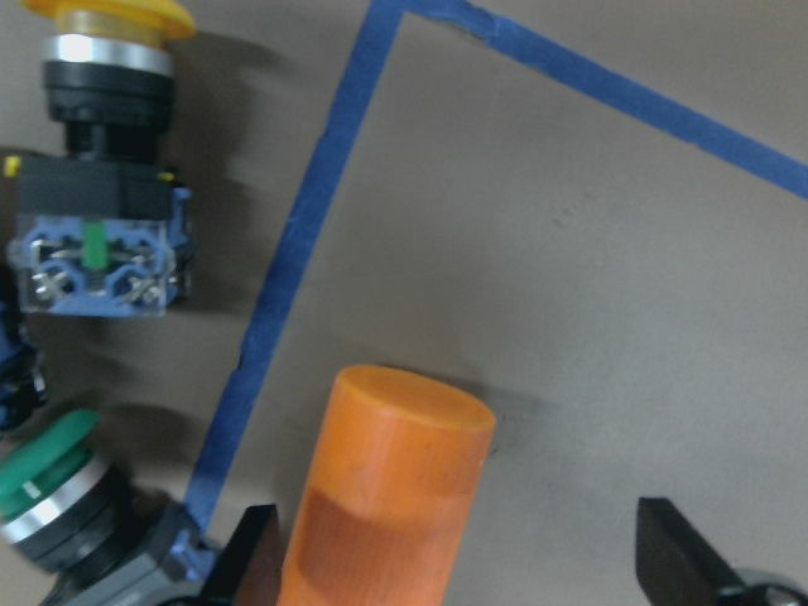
<question>As the gripper's camera sees it, which way, up or down, to aim at the orange cylinder at (384, 487)? Format: JSON</question>
<answer>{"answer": "up"}</answer>
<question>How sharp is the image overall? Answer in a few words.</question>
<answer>Slightly blurry and soft</answer>
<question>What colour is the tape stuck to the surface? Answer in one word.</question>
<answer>Blue</answer>
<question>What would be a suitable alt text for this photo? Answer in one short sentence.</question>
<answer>An orange cylinder lies beside a line of blue tape, with push-button switches on the other side.</answer>
<question>Is the yellow button at (102, 153) left or right of the gripper, and by how much, in mm? A rough figure will do. Format: JSON Use signs: + is right.</question>
<answer>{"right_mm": -88}</answer>
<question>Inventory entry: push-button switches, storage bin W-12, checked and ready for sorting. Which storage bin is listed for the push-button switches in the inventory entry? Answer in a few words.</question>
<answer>Bin W-12</answer>
<question>Is the green button at (52, 487) to your left, gripper-wise? Format: JSON</question>
<answer>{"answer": true}</answer>
<question>Give the up/down error between the gripper's forward axis and the yellow button at (102, 153), measured in the wrist camera view. I need it in mm. A rough figure will do. Format: JSON Count down as positive.</question>
<answer>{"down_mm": -96}</answer>
